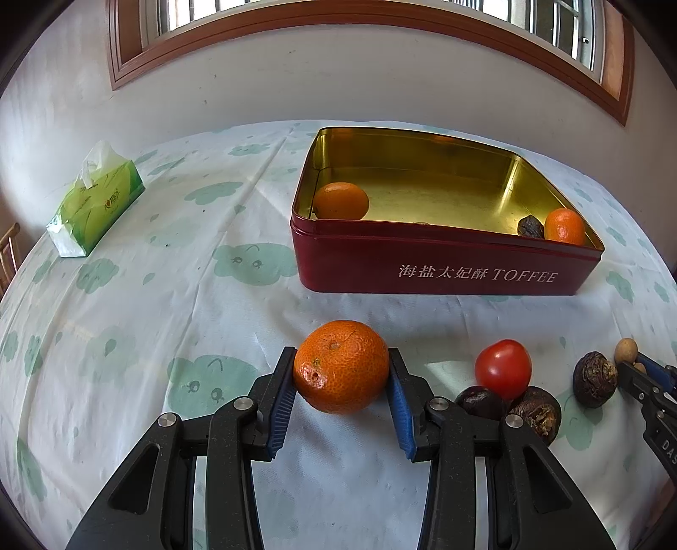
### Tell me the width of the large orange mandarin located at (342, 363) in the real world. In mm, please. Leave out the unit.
38

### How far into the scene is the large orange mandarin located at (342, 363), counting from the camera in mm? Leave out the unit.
94

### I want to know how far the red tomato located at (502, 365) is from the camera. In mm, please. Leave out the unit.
100

